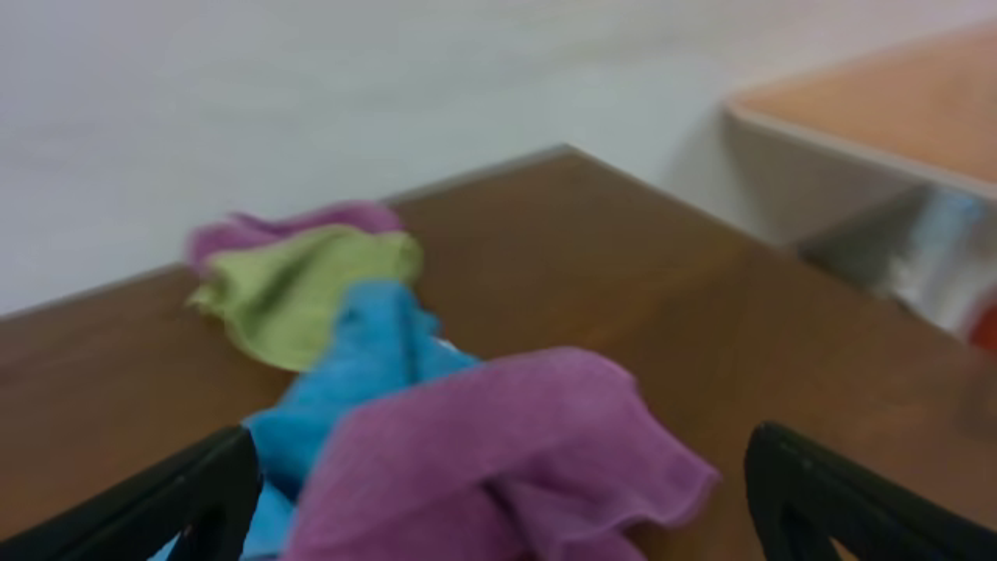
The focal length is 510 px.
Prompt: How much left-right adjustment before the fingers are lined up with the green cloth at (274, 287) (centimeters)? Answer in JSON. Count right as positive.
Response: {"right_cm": -17.4}

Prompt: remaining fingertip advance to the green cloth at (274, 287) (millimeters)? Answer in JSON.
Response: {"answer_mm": 283}

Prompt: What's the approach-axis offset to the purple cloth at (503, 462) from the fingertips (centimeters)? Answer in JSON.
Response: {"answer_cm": 14.7}

